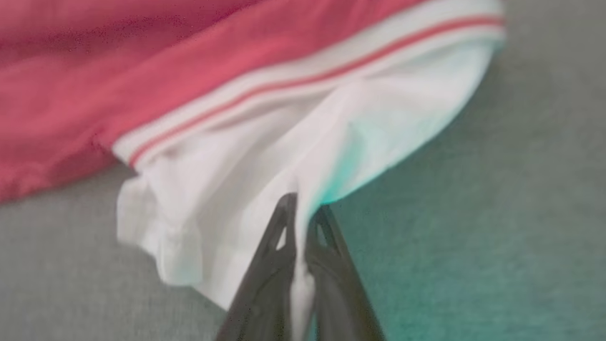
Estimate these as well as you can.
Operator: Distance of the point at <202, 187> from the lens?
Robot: Along the camera's viewing axis, the point at <202, 187> is 0.119 metres out.
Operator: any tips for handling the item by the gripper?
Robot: Pinch a fold and lift gently.
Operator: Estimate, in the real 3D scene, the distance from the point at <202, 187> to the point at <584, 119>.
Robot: The distance of the point at <202, 187> from the point at <584, 119> is about 0.137 metres.
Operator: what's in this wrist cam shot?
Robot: A blurry close-up of red and white fabric on a grey surface, with dark gripper fingers at a fold of the white part and a teal glow on the right.
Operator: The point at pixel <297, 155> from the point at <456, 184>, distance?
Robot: Between the point at pixel <297, 155> and the point at <456, 184>, the distance is 0.057 metres.
